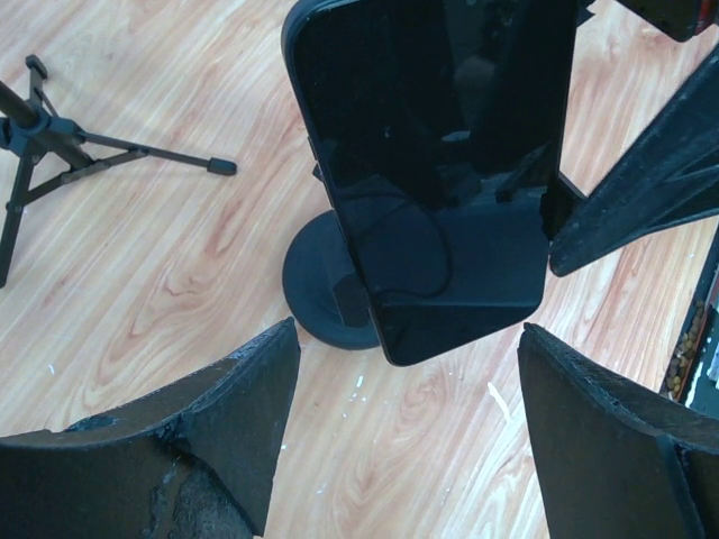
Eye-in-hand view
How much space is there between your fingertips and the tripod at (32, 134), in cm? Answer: 30.9 centimeters
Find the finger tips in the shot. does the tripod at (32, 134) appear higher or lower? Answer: higher
